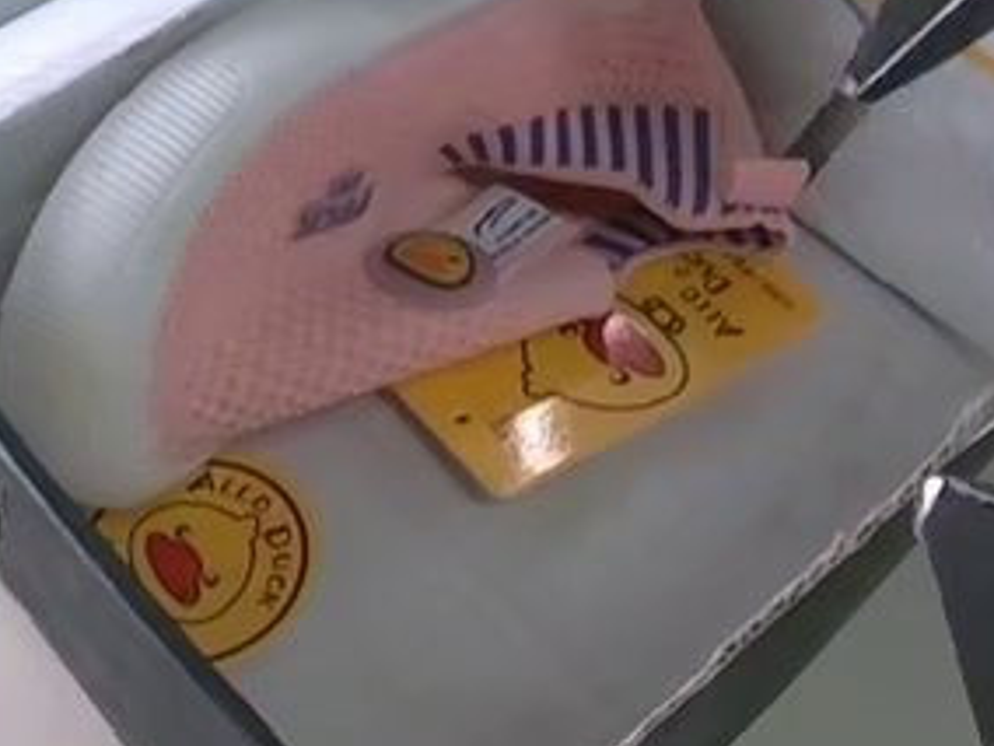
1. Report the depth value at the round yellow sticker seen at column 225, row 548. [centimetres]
25 cm
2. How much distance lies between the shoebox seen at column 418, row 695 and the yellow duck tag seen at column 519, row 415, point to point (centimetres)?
6 cm
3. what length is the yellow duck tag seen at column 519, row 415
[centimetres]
8 cm
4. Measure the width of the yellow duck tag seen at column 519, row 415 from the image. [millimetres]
23 mm
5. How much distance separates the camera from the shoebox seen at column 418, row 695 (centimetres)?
24 cm
